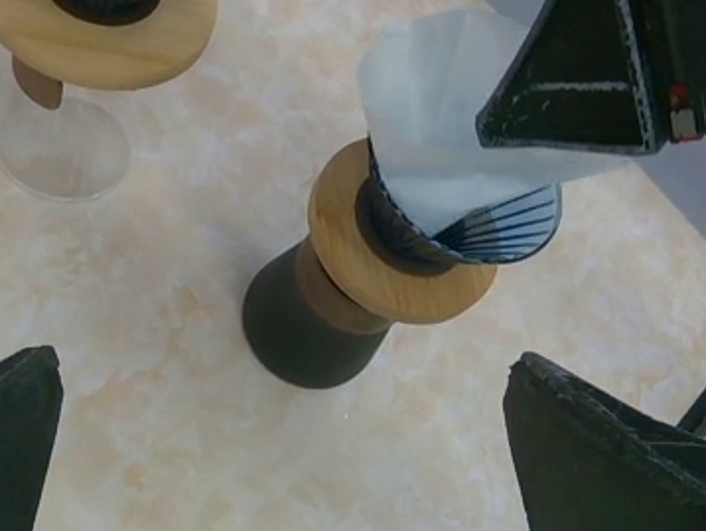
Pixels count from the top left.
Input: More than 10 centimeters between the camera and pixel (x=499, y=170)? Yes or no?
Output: yes
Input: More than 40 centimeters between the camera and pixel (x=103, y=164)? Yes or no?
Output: yes
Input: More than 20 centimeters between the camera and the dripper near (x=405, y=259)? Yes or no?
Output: yes
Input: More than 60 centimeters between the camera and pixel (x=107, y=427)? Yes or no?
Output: no
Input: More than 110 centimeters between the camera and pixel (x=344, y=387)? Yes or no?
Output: no
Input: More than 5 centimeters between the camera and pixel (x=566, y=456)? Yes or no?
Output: yes
